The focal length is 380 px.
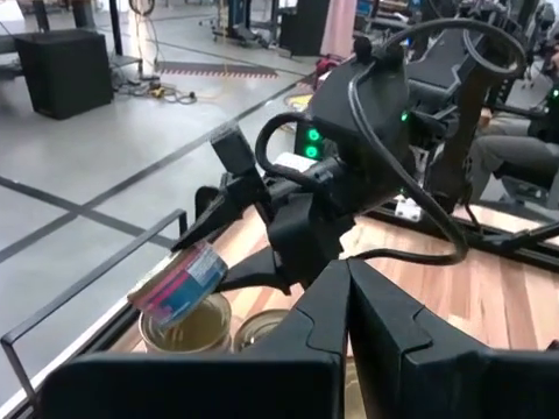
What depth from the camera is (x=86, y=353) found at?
475 mm

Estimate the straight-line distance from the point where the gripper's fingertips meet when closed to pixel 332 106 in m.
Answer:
0.175

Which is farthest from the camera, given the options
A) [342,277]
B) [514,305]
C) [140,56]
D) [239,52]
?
[239,52]

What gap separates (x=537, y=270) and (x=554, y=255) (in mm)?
67

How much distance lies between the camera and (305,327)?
6.5cm

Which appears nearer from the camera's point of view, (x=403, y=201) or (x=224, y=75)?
(x=403, y=201)

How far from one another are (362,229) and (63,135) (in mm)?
3066

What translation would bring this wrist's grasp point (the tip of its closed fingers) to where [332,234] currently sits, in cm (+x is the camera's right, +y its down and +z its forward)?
(2.1, 0.0, 18.6)

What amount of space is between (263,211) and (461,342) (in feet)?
0.868

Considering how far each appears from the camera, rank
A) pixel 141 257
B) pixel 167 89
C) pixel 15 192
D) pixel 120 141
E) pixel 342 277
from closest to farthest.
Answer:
pixel 342 277 < pixel 141 257 < pixel 15 192 < pixel 120 141 < pixel 167 89

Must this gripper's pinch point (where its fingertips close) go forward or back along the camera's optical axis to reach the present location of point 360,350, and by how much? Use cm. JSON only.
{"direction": "back", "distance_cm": 2.3}

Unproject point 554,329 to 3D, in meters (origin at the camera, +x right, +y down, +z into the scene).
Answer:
(0.444, 0.195, 0.562)

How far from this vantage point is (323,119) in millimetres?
257

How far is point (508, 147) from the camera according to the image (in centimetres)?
161.9

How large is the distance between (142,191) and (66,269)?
0.768m

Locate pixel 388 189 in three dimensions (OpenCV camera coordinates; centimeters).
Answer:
(8.8, -1.6, 29.7)

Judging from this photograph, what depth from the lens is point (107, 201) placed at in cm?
240.6

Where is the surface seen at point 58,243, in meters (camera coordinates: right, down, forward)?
(-1.134, 0.178, 2.052)

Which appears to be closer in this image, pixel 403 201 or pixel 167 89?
pixel 403 201

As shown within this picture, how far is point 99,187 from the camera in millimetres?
2538

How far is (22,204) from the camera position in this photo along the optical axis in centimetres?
232.3

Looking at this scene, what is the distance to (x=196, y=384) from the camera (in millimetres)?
36

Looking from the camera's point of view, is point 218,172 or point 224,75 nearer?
point 218,172

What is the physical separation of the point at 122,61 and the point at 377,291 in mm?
4961

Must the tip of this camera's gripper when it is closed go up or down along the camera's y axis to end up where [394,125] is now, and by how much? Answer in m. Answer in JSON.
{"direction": "up", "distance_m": 0.077}

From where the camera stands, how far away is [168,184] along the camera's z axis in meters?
2.636

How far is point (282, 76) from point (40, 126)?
297.4 centimetres
